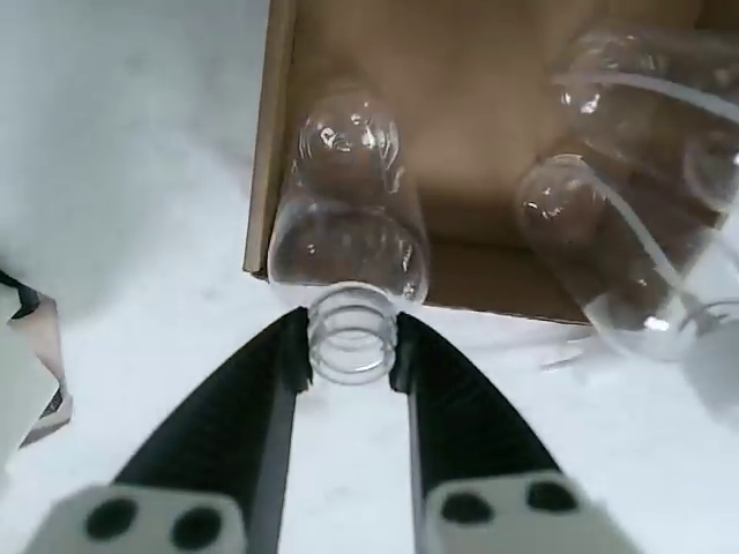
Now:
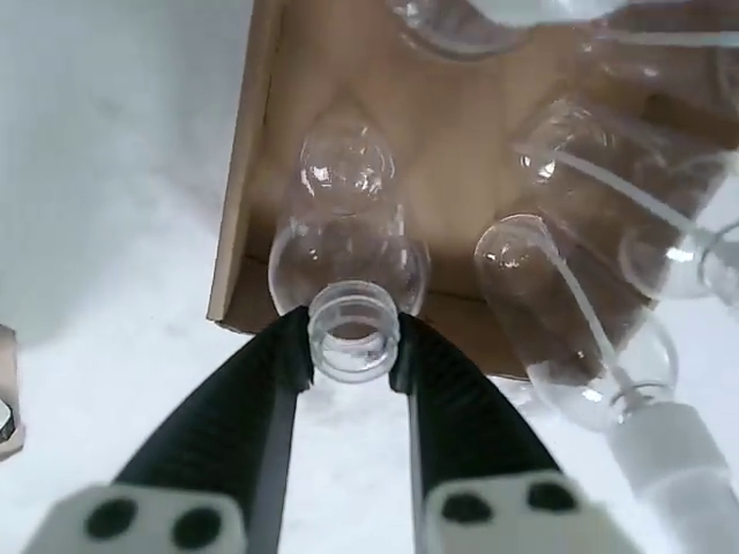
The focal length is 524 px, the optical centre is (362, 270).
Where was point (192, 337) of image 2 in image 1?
[230, 300]
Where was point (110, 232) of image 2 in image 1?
[145, 197]
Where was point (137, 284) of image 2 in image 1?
[175, 249]
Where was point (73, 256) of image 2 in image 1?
[111, 224]
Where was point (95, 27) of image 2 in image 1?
out of view
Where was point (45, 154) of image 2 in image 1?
[79, 121]
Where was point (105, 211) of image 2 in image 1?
[140, 177]
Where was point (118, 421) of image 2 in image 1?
[162, 390]
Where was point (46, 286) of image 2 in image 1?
[86, 257]
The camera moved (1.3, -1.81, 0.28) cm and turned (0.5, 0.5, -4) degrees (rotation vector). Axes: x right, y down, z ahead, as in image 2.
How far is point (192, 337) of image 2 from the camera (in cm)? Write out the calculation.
Same point in image 1: (230, 300)
Lens distortion: small
Without the rotation = (230, 300) rotated by (-0.5, -0.5, 4) degrees = (223, 295)
Disparity in y = 295 - 337 = -42 px
Pixels from centre = 295 - 270 = 25 px
Depth = (focal length * move down - pixels from centre * move ahead) / disparity = (524 * (-1.81) - 25 * 0.28) / (-42) = (-948.44 - 7) / (-42) = -955.44 / (-42) = 22.7 cm
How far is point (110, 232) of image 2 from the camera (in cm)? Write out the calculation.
Same point in image 1: (145, 197)
Lens distortion: small
Without the rotation = (145, 197) rotated by (-0.5, -0.5, 4) degrees = (145, 186)
Disparity in y = 186 - 232 = -46 px
Pixels from centre = 186 - 270 = -84 px
Depth = (focal length * move down - pixels from centre * move ahead) / disparity = (524 * (-1.81) - (-84) * 0.28) / (-46) = (-948.44 - (-23.52)) / (-46) = -924.92 / (-46) = 20.1 cm
